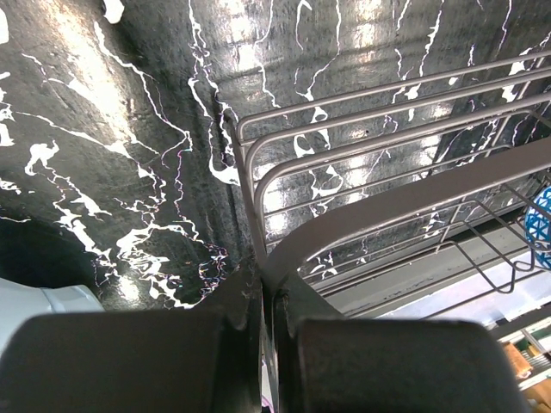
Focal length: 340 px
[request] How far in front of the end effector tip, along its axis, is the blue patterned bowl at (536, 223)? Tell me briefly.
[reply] About 13.0 cm along the axis.
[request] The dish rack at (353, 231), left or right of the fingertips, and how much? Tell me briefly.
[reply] Best guess: 2.2 cm right.
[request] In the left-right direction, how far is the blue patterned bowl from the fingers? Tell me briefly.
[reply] Estimate: 26.8 cm right.
